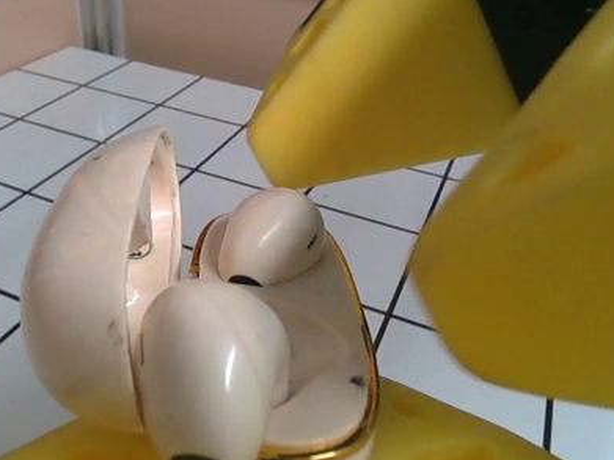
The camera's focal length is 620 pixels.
The actual distance between the earbud at x=277, y=234 and the lid at x=105, y=253 is close to 0.03m.
Comparing the earbud at x=277, y=234 and the lid at x=105, y=253, the smaller distance from the camera belongs to the lid.
